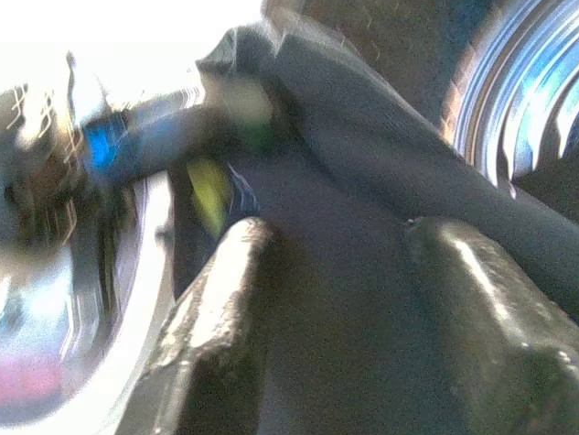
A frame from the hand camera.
**What distance separates point (531, 216) from the camera?
(1) 0.07 m
(2) 0.09 m**
(2) 0.09 m

**What distance separates point (360, 137) from the camera?
(1) 0.20 m
(2) 0.37 m
(3) 0.11 m**
(3) 0.11 m

**What distance separates point (460, 206) from the camera?
(1) 0.14 m
(2) 0.10 m**
(2) 0.10 m

**What distance separates point (131, 405) from the camera?
(1) 0.09 m
(2) 0.14 m
(3) 0.05 m
(4) 0.22 m**
(3) 0.05 m

